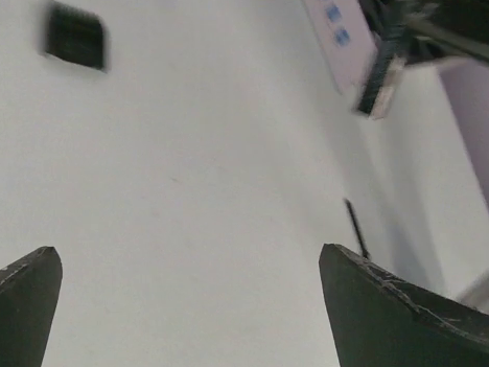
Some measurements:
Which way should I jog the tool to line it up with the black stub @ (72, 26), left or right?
Left.
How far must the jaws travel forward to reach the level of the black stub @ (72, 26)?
About 9.7 in.
